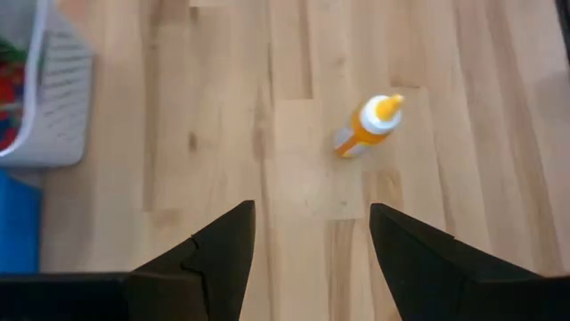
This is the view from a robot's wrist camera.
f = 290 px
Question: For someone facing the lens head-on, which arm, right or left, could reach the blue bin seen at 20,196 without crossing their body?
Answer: Right

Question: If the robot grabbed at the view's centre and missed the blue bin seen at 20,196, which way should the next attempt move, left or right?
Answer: Left

